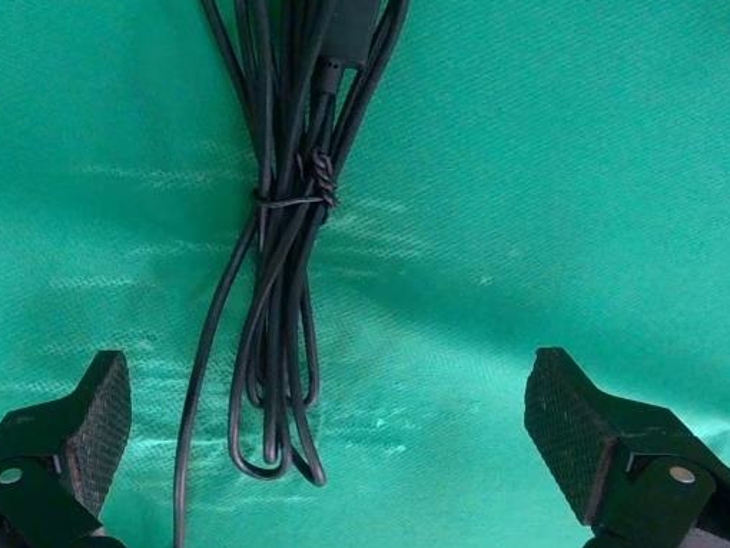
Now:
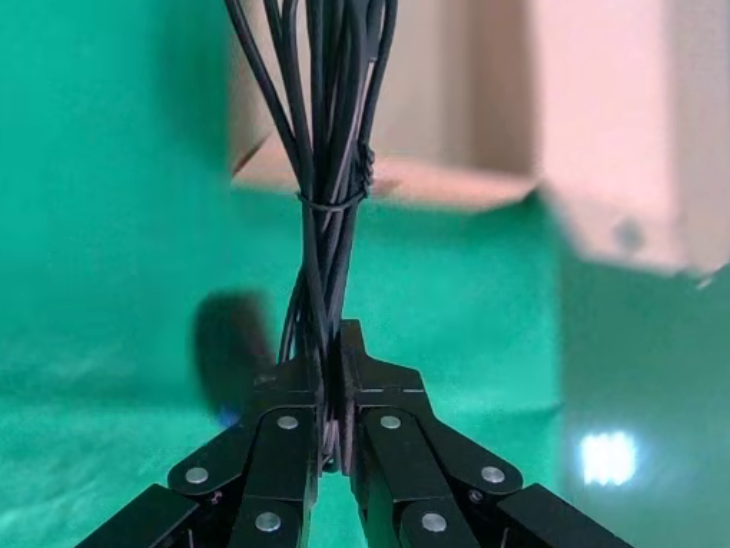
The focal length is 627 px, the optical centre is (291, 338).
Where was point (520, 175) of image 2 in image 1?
out of view
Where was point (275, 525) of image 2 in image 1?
on the gripper
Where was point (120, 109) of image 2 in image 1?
out of view
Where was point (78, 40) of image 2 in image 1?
out of view
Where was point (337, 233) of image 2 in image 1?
moved
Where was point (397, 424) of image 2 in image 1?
on the gripper
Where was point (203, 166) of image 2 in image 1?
out of view
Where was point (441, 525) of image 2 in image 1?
on the gripper
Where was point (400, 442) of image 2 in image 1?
on the gripper
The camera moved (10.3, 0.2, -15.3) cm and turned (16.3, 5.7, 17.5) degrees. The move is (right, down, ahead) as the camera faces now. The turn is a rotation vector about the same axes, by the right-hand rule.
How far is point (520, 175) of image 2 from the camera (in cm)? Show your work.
Match in image 1: out of view, so can't triangulate
Estimated depth ≈ 37.7 cm
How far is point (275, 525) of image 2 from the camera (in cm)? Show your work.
Match in image 1: it moves with the camera, so can't triangulate
Estimated depth ≈ 8.9 cm
